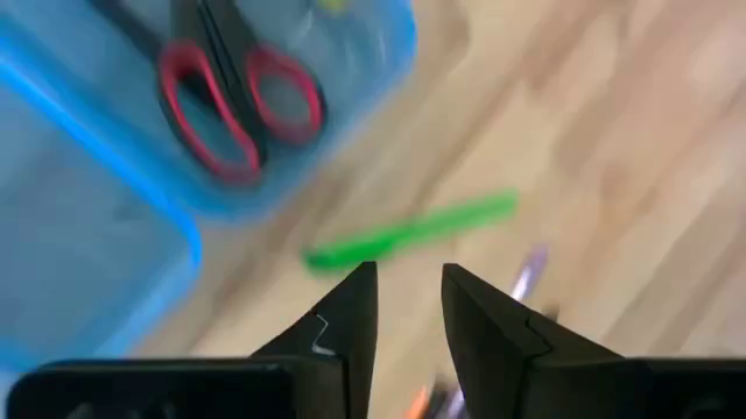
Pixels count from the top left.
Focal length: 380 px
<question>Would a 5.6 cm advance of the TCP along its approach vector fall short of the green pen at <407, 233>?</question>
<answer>Yes.</answer>
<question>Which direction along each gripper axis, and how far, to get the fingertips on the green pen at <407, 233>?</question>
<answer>Right 0.9 cm / down 3.7 cm / forward 12.3 cm.</answer>
